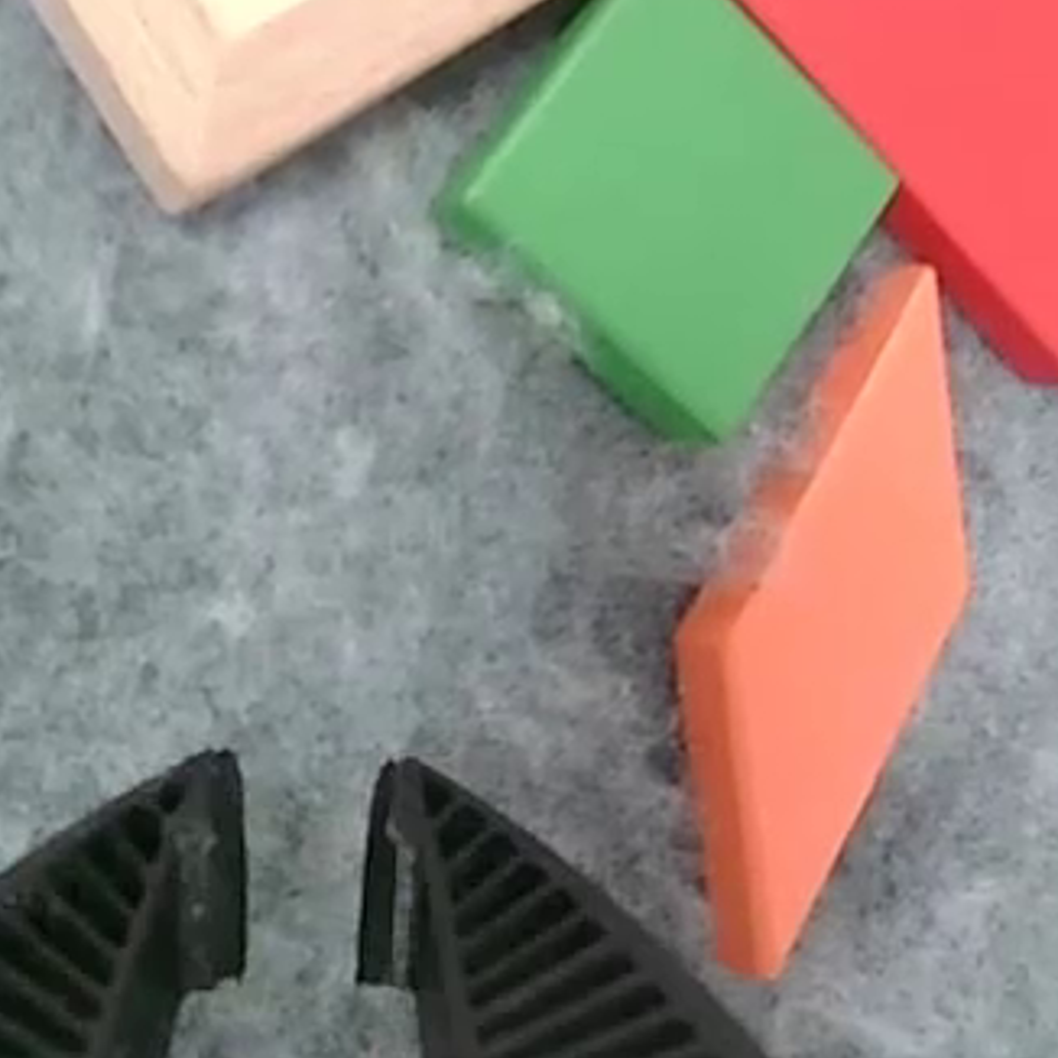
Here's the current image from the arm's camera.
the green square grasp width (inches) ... 1.4
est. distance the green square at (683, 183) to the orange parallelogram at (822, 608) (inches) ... 1.7
